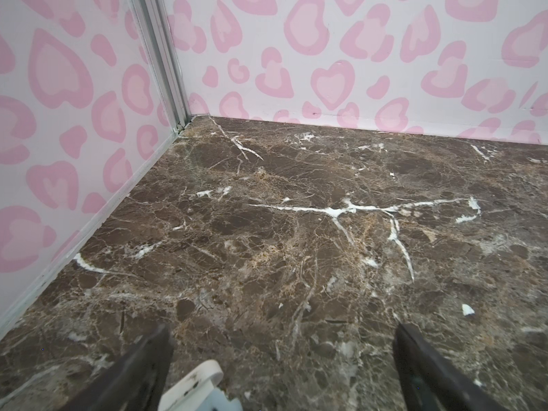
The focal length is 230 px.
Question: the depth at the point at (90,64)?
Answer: The camera is 30cm from the point at (90,64).

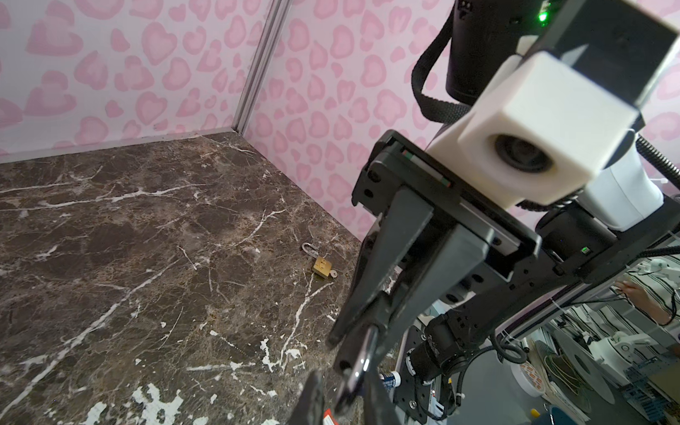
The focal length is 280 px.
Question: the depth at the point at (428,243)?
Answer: The camera is 15cm from the point at (428,243).

